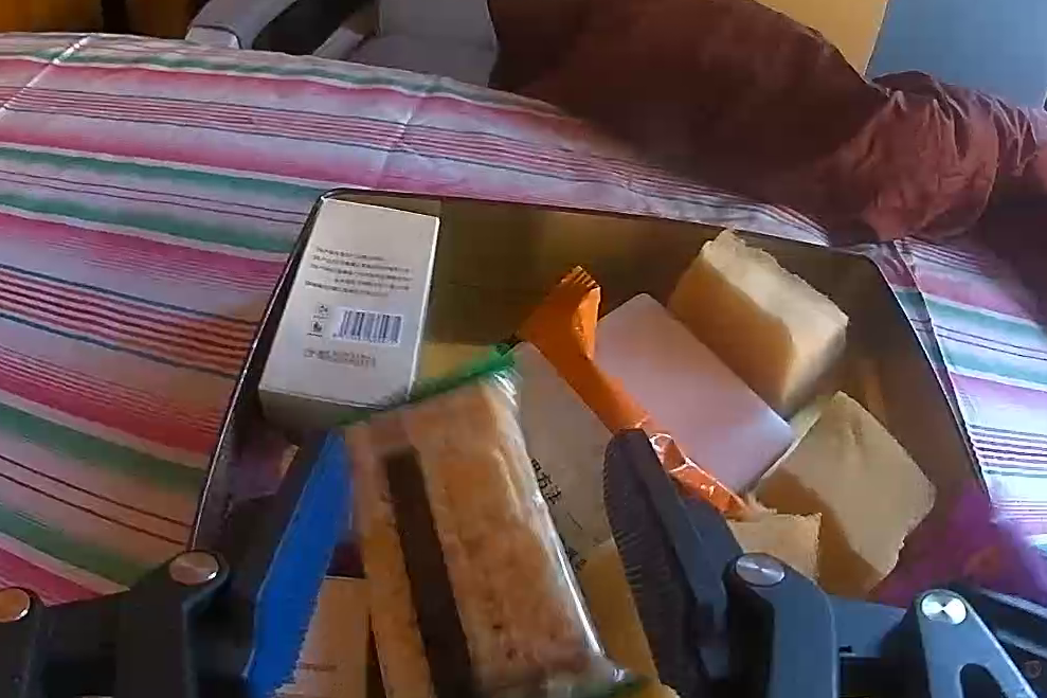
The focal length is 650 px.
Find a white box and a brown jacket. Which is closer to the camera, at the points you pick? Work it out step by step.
White box: pixel (350, 330), depth ≈ 22.2 cm
Brown jacket: pixel (709, 82), depth ≈ 38.2 cm
Depths: 22.2 < 38.2
Answer: white box
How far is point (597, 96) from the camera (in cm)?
43.4
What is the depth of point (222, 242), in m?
0.324
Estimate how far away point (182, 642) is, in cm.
6.2
